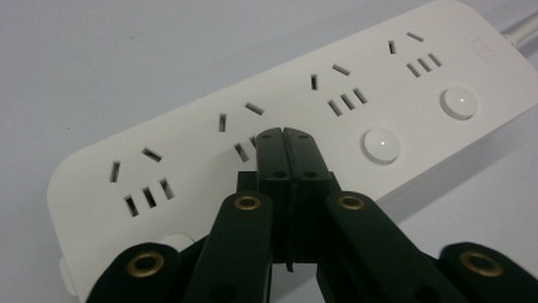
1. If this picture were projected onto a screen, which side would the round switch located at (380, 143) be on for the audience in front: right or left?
Right.
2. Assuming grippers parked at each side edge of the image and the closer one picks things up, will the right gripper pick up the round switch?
Yes.
